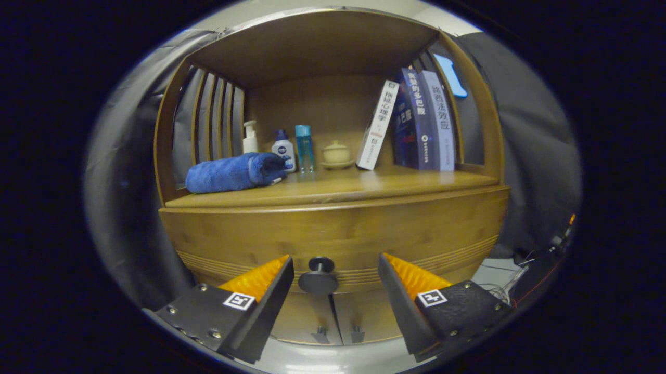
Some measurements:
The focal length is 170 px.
**Question:** Judge whether pixel (305, 221) lies more than 100 millimeters away from the camera. Write 1 for yes and 0 for no.
**Answer:** 1

**Question:** In this image, is the rolled towel located at (234, 172) over 100 millimeters away from the camera? Write 1 for yes and 0 for no.
**Answer:** 1

**Question:** Less than 100 millimeters from the camera: is that where pixel (410, 124) is? Write 1 for yes and 0 for no.
**Answer:** 0

**Question:** Work out whether pixel (222, 140) or pixel (253, 186) is the more distant one.
**Answer:** pixel (222, 140)

**Question:** Checking: how far is pixel (212, 168) from my camera right now? I need it in millimeters. Digits only.
**Answer:** 222

**Question:** Give me the depth of pixel (437, 216). I need it in millimeters. Digits only.
**Answer:** 172

**Question:** Please determine how far apart pixel (305, 221) and the rolled towel located at (234, 172) are. I need it in millimeters. Digits only.
**Answer:** 151

**Question:** Tell me the distance between the camera and pixel (435, 204). I need it in millimeters. Digits only.
**Answer:** 169

